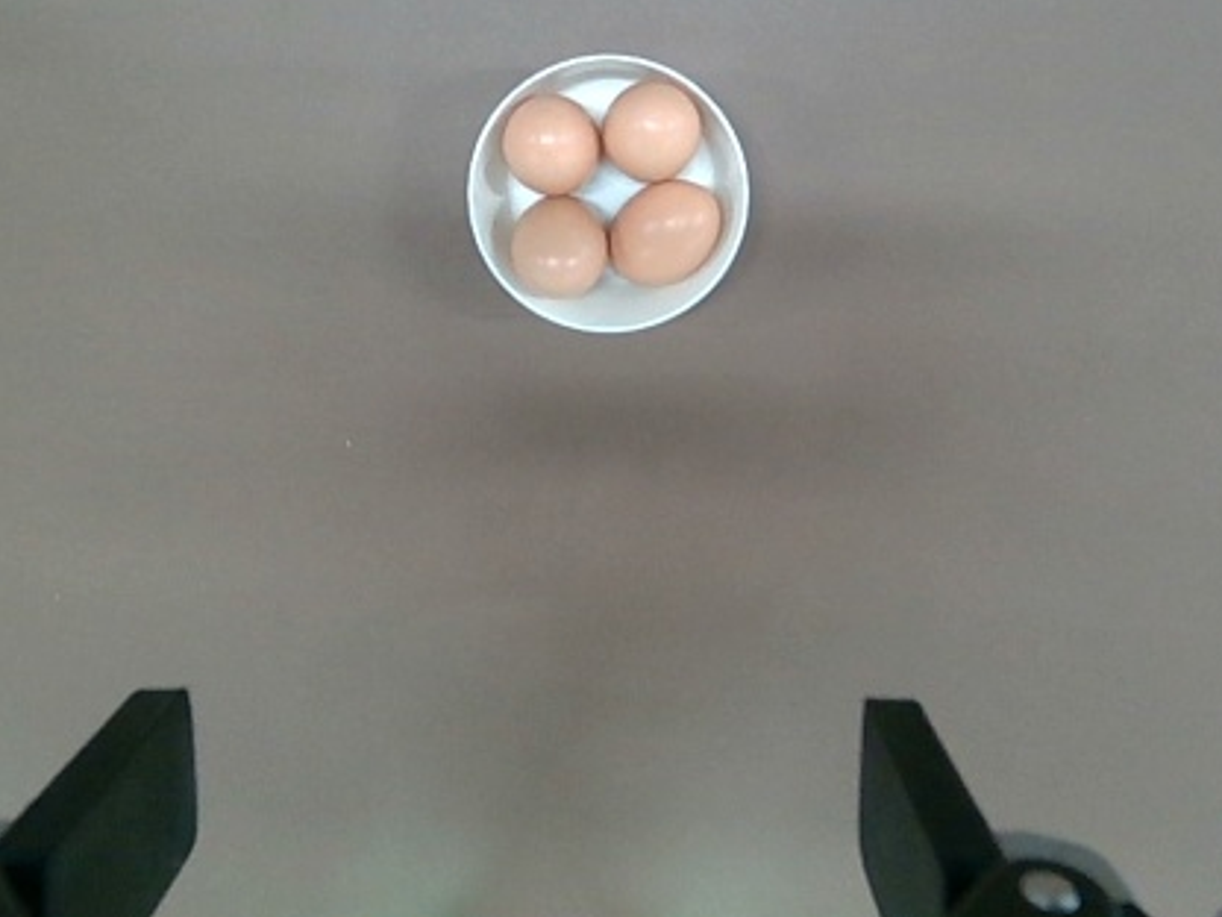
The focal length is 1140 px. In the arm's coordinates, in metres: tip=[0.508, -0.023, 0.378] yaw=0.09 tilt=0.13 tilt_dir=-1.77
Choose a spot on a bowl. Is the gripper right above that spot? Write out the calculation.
Bowl: pixel (612, 195)
Where the gripper would land: (607, 259)
Error right in the picture ≈ 0.002 m
Error up in the picture ≈ 0.025 m
Picture right, in the arm's axes = (cos(yaw), sin(yaw)) = (cos(0.09), sin(0.09)) = (0.996, 0.090)
Picture up, in the arm's axes = (-sin(yaw), cos(yaw)) = (-0.090, 0.996)
Move = error right * picture right + error up * picture up = 0.002 * (0.996, 0.090) + 0.025 * (-0.090, 0.996) = (0.000, 0.025) m
Goal = tip + move = (0.508, -0.023) + (0.000, 0.025) = (0.508, 0.002) m
Distance to move = sqrt(0.000^2 + 0.025^2) = 0.025 m
Lined up (within 0.02 m)? 0.025 >= 0.02, so no
